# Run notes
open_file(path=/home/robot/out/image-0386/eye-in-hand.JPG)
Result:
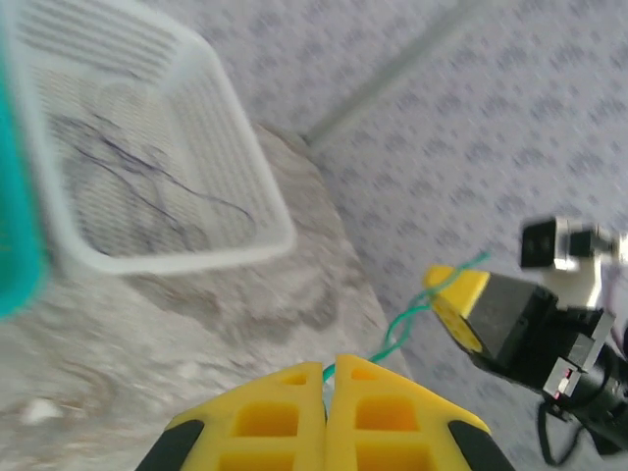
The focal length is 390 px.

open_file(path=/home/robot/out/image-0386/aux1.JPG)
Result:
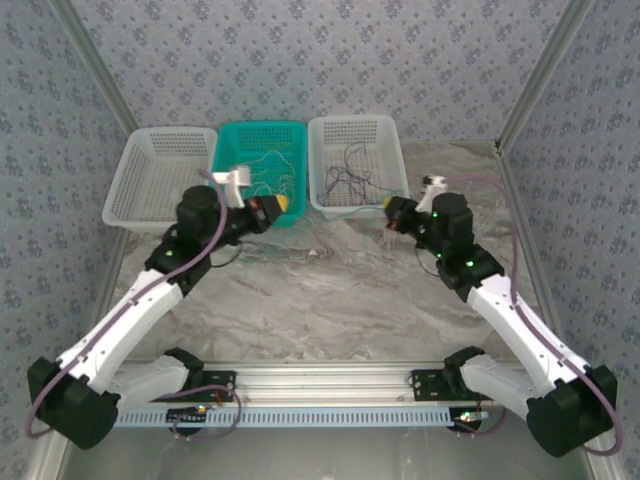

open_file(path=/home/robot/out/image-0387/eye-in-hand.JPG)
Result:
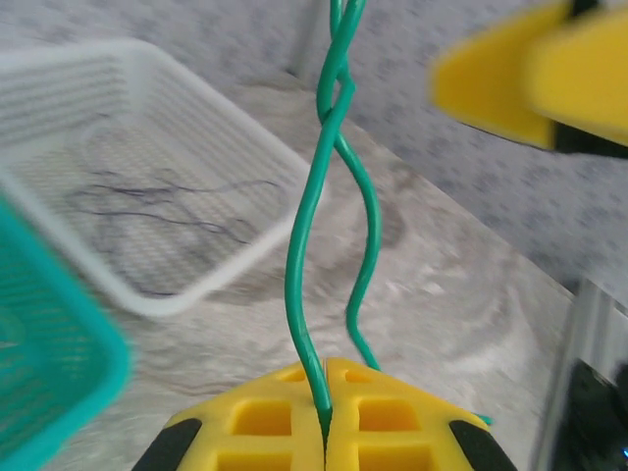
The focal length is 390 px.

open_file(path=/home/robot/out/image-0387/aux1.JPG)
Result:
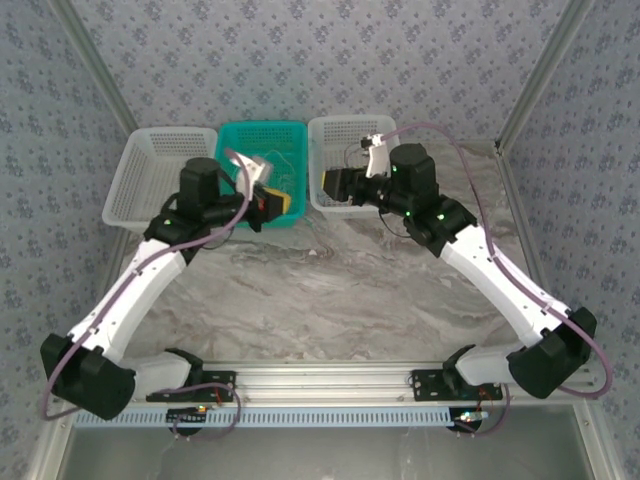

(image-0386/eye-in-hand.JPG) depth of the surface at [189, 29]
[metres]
About 0.525 metres.
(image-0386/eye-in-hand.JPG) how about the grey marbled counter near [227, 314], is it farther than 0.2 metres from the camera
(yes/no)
yes
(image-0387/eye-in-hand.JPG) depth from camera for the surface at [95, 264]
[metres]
0.297 metres or so.
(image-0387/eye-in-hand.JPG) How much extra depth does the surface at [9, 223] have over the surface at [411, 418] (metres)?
Around 0.224 metres, I think.
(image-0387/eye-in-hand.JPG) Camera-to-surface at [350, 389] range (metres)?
0.074 metres, roughly.
